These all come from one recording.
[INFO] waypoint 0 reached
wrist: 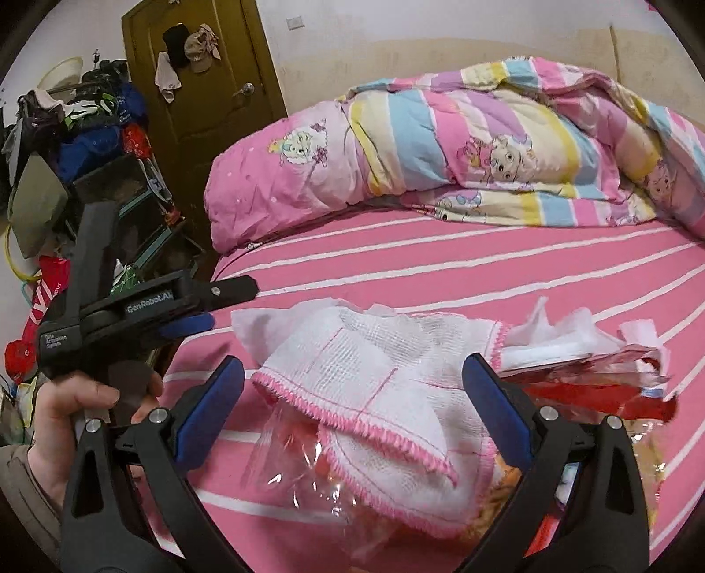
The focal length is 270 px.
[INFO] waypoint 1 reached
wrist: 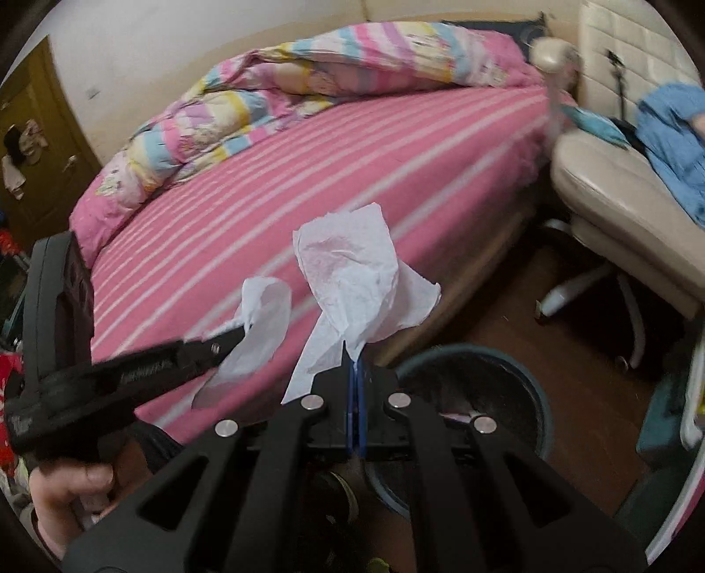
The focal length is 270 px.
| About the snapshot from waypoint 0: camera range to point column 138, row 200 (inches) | 43 |
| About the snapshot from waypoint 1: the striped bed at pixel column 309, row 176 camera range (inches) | 16 |
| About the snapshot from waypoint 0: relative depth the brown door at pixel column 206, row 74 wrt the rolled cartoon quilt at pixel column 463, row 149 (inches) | 25 |
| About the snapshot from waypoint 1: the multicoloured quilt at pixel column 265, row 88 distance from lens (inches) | 25 |
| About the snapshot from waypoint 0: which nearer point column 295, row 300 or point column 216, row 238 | point column 295, row 300 |
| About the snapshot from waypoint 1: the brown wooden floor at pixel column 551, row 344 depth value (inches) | 23 |
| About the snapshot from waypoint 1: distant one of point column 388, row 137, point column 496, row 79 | point column 496, row 79 |
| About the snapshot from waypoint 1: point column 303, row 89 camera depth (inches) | 26 |
